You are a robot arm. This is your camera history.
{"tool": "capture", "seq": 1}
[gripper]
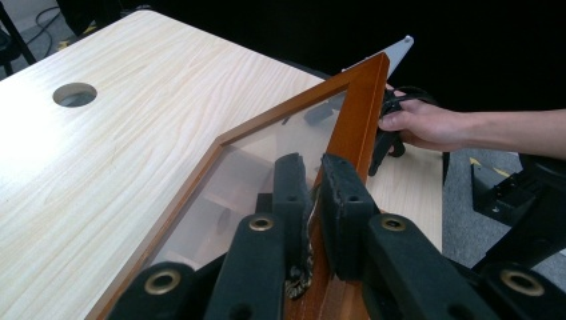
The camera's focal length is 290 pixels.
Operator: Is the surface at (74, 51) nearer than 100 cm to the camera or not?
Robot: Yep
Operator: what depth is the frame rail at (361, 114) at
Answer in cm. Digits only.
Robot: 16.4
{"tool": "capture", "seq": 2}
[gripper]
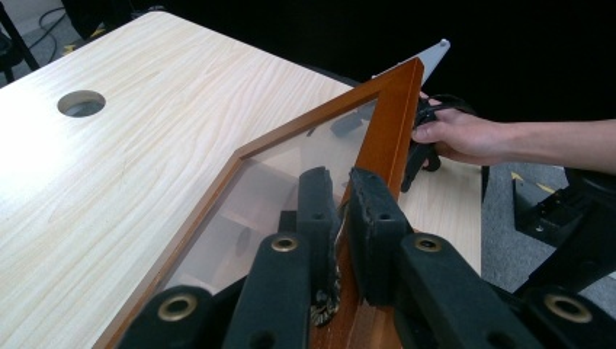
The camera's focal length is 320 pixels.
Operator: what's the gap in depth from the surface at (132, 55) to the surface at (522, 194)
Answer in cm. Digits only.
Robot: 110.4
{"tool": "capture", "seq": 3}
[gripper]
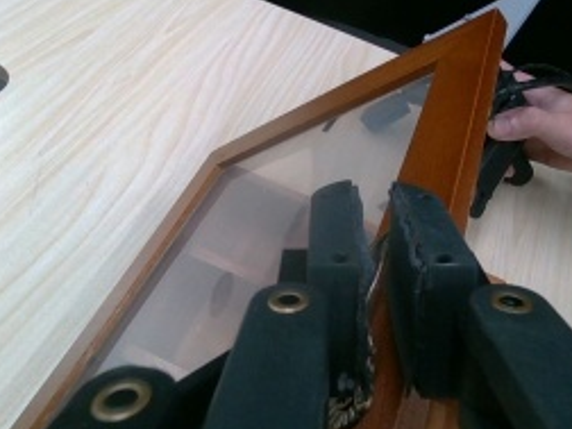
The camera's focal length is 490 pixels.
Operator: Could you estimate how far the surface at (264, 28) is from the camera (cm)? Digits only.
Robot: 50.4
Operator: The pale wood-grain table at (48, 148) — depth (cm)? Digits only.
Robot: 37.7
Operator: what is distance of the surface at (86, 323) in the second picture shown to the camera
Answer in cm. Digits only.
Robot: 25.0
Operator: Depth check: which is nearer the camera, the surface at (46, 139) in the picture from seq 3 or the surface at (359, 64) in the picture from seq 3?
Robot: surface at (46, 139) in the picture from seq 3
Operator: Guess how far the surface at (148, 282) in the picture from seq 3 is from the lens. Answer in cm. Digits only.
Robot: 29.1
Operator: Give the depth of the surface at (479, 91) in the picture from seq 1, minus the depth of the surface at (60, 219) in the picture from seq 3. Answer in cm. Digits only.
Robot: 23.6
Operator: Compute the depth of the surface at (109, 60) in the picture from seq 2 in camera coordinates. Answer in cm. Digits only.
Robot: 44.5
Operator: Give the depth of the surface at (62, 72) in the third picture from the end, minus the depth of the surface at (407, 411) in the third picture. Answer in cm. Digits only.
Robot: 32.3
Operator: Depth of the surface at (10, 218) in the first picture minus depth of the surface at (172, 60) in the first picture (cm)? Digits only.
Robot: -19.7
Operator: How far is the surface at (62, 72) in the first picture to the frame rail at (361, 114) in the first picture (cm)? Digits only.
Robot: 44.3
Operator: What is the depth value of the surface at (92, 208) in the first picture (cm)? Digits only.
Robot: 29.9
